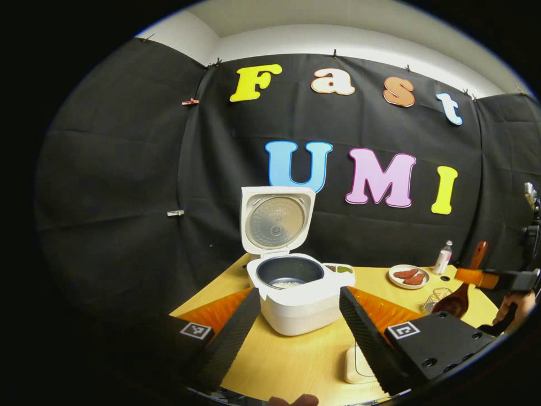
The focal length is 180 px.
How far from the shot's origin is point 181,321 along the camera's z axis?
0.243 feet

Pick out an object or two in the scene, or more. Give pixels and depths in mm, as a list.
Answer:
- open rice cooker [293,279]: 591 mm

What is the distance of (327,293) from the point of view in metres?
0.341

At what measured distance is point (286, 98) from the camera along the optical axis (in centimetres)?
80.8

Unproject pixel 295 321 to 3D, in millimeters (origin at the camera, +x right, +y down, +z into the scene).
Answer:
(44, 307, 325)

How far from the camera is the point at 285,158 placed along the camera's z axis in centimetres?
86.1

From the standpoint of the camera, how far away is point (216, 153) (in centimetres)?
92.5

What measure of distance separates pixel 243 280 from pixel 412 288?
69.5 cm

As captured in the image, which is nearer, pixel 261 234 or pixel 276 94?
pixel 261 234

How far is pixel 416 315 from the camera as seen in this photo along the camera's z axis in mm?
62

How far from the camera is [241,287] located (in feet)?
1.987

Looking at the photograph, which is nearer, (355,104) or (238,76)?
(355,104)

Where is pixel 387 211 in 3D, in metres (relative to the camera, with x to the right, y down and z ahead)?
(0.554, 0.042, 0.724)

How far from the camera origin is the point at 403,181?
27.03 inches

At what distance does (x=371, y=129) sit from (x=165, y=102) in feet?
3.650

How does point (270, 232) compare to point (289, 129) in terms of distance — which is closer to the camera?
point (270, 232)

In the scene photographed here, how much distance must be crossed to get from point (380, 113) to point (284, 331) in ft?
3.576

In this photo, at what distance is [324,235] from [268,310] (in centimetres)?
57.6
